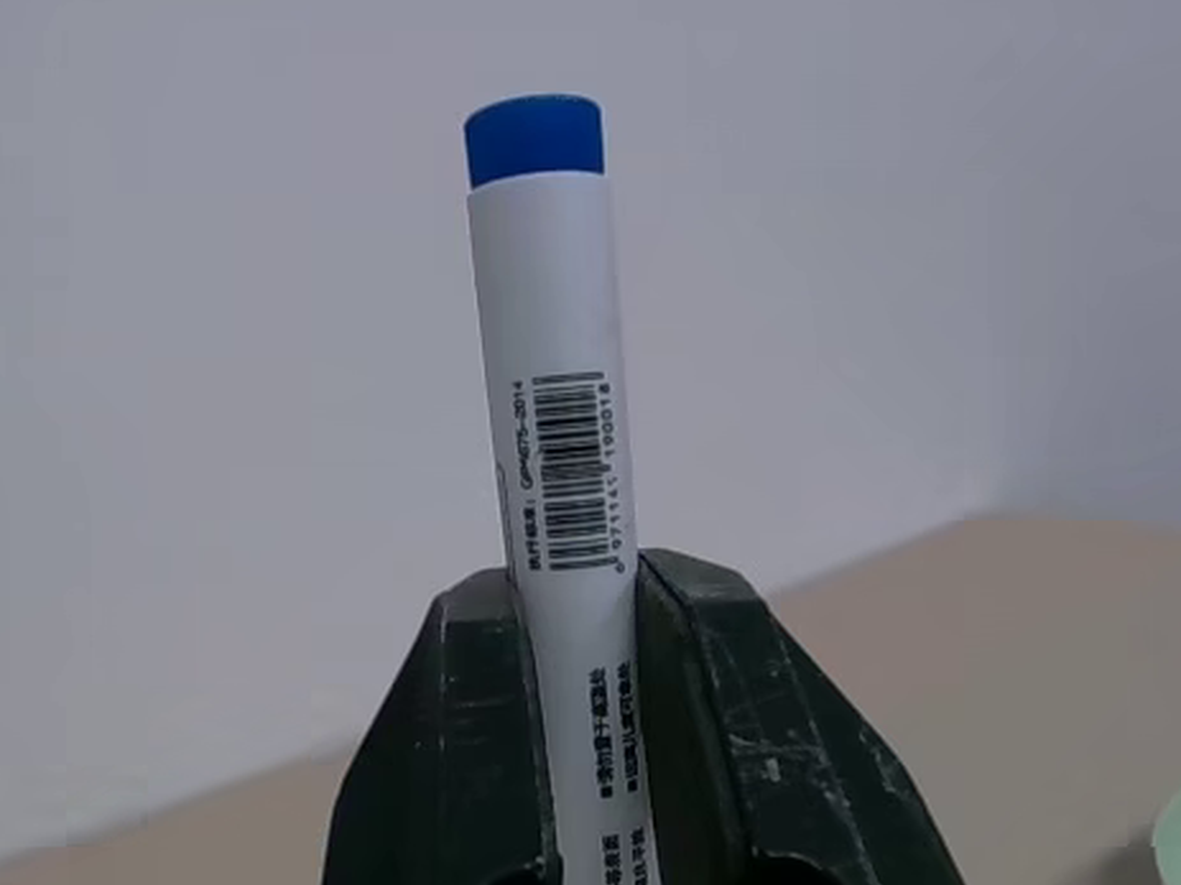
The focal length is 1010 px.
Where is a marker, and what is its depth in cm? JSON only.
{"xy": [539, 192], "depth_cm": 8.4}
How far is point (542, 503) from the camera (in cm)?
8.7
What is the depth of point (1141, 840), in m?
0.385
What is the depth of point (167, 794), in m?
0.593
